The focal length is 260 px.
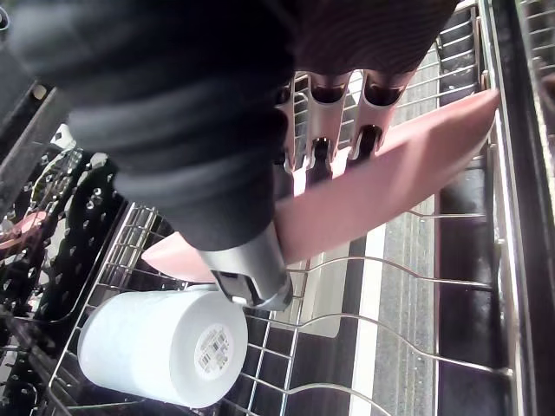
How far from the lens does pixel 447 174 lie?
11.5cm

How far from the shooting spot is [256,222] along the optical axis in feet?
0.252

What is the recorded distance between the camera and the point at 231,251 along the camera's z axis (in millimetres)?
80

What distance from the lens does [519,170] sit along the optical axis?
206mm

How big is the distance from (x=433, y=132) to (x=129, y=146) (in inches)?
4.35

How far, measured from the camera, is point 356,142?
110mm

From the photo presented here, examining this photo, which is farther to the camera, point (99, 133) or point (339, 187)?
point (339, 187)

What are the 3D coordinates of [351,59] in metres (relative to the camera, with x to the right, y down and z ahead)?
(0.022, -0.044, 0.073)

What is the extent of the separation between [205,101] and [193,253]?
9.4 cm

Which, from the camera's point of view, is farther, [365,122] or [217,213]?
[365,122]

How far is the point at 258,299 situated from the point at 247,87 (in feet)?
0.245

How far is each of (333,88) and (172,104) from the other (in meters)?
0.087

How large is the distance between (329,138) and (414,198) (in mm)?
47

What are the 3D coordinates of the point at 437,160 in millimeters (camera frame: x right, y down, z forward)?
(69, -24, 109)

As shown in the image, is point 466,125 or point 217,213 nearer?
point 217,213

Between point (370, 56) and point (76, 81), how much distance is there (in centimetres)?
7.0

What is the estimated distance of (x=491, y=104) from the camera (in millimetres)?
113

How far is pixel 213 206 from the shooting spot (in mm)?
67

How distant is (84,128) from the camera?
0.051m

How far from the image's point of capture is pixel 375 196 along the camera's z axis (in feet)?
0.358

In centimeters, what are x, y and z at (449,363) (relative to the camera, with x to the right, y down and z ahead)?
(13.5, 11.0, 19.7)
